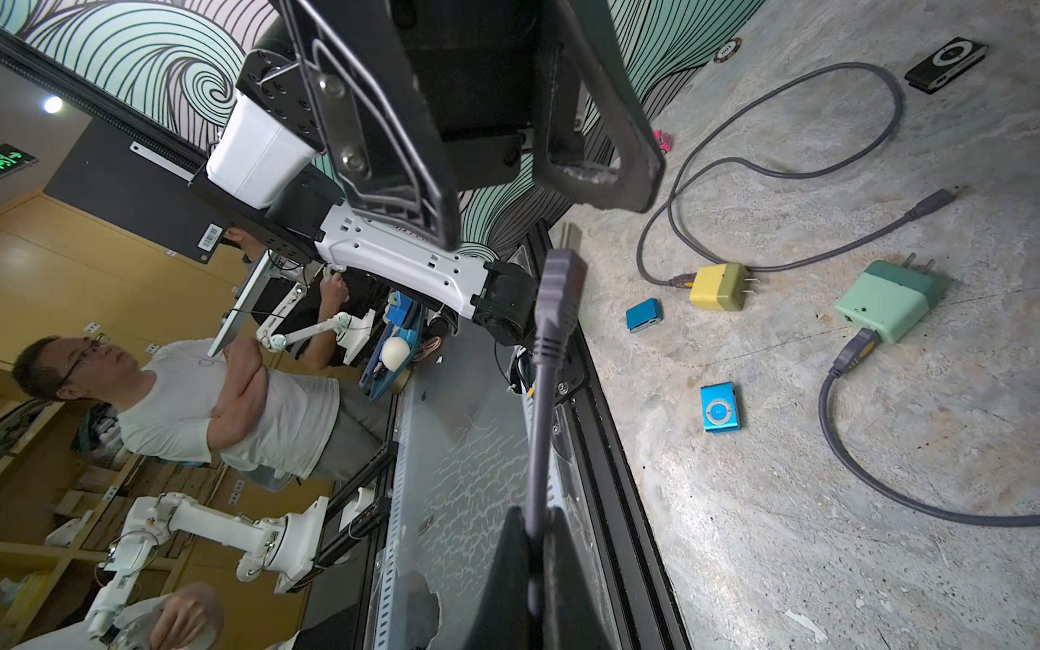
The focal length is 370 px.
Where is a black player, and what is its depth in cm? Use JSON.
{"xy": [946, 62], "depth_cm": 31.7}
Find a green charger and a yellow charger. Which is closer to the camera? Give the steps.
Green charger: at (890, 307), depth: about 26.0 cm
Yellow charger: at (721, 287), depth: about 36.2 cm
Comparison: 26.0 < 36.2
Closer: green charger
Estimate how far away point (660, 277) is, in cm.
46.1
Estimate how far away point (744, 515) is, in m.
0.289
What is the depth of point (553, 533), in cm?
8.3
